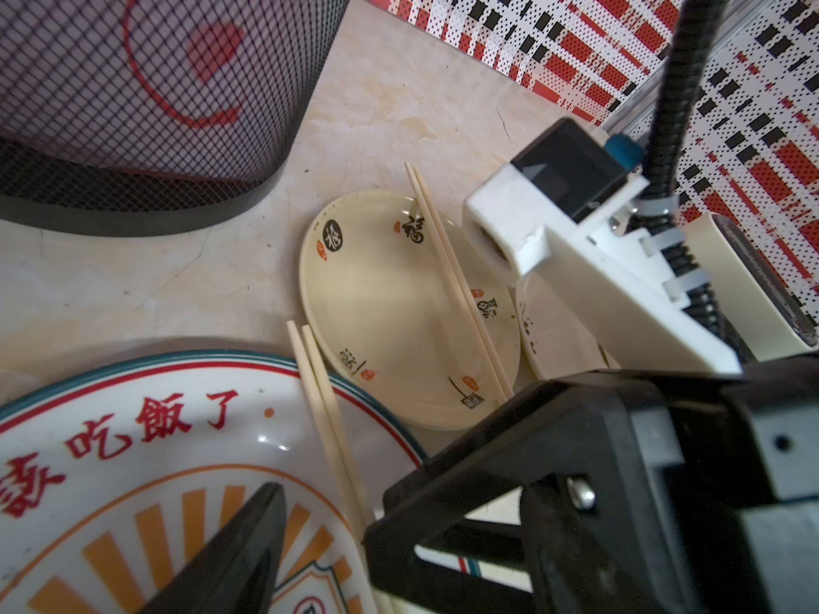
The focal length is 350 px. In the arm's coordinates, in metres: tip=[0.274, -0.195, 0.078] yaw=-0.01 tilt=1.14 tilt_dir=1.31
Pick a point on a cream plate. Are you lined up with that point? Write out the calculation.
Cream plate: pixel (383, 297)
Where the gripper would land if lowered vertically: (346, 513)
Gap right in the picture ≈ 0.021 m
Gap up in the picture ≈ 0.110 m
Picture right, in the arm's axes = (cos(yaw), sin(yaw)) = (cos(-0.01), sin(-0.01)) = (1.000, -0.010)
Picture up, in the arm's axes = (-sin(yaw), cos(yaw)) = (0.010, 1.000)
Move = gap right × picture right + gap up × picture up = 0.021 × (1.000, -0.010) + 0.110 × (0.010, 1.000) = (0.022, 0.110) m
Goal = tip + move = (0.274, -0.195) + (0.022, 0.110) = (0.296, -0.085) m
Length of the move = √(0.022² + 0.110²) = 0.112 m
Lined up (within 0.02 m)? 0.112 ≥ 0.02, so no
